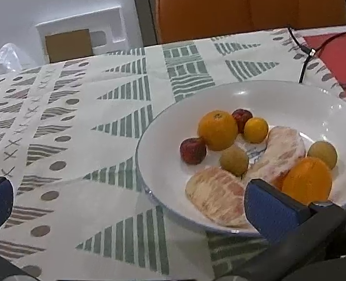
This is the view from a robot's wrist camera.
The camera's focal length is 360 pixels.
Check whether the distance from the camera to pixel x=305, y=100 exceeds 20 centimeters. yes
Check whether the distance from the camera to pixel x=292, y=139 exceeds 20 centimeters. yes
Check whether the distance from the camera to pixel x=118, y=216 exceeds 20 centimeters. yes
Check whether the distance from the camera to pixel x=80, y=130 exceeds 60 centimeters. no
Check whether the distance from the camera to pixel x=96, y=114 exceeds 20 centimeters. yes
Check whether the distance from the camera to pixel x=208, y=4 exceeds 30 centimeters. yes
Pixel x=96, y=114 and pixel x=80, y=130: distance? My estimate is 3.5 centimeters.
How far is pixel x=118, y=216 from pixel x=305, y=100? My estimate is 21.3 centimeters.
